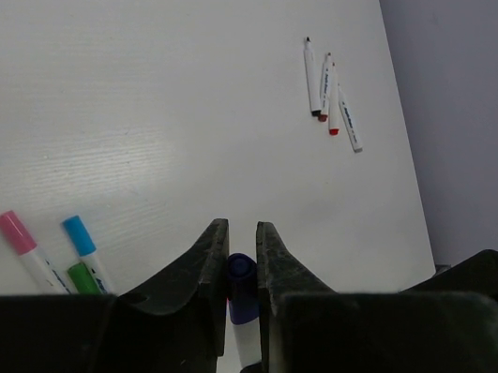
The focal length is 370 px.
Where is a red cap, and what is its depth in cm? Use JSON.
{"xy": [7, 221], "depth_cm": 24.4}
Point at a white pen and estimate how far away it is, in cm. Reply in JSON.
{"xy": [309, 59], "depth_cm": 50.0}
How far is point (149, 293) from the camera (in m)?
0.076
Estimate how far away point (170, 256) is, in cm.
32.9
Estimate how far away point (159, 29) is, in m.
0.348
